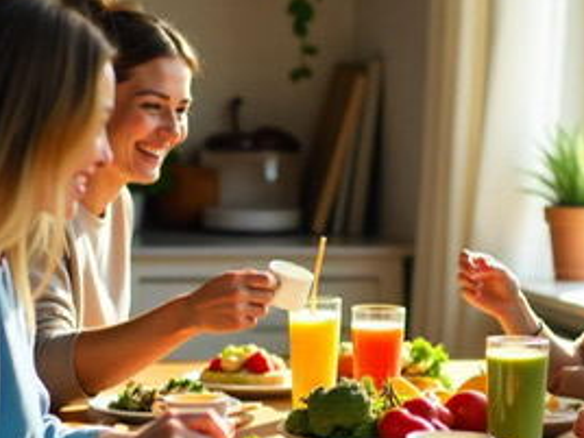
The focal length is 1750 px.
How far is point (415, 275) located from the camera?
4138 mm

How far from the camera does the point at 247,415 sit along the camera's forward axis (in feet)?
7.52

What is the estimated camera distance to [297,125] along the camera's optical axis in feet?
16.5

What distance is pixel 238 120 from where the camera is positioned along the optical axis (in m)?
5.00

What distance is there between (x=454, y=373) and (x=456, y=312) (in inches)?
47.0

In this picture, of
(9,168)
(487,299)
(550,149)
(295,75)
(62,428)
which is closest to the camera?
(9,168)

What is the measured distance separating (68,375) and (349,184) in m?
2.35

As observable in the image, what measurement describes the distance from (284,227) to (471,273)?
2.17m

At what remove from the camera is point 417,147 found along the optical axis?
4.41 meters

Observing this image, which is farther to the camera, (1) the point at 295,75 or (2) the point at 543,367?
(1) the point at 295,75

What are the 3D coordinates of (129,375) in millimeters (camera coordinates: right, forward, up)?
(-230, 2507, -223)

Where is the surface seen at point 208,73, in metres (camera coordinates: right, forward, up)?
(-0.23, 4.94, 0.41)

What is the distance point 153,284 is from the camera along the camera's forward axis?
14.1 ft

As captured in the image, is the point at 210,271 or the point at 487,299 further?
the point at 210,271

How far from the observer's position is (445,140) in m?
3.92

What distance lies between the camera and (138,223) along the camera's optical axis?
4.70m

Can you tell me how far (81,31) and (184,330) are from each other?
81 cm

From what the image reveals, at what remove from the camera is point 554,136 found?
4.00m

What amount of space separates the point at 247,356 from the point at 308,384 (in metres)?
0.23

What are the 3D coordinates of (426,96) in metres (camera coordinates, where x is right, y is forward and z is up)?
(0.31, 4.10, 0.29)

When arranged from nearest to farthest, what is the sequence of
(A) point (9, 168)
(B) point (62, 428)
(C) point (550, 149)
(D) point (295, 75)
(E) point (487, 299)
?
1. (A) point (9, 168)
2. (B) point (62, 428)
3. (E) point (487, 299)
4. (C) point (550, 149)
5. (D) point (295, 75)

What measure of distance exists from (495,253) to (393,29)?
0.92m

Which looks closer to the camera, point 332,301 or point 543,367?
point 543,367
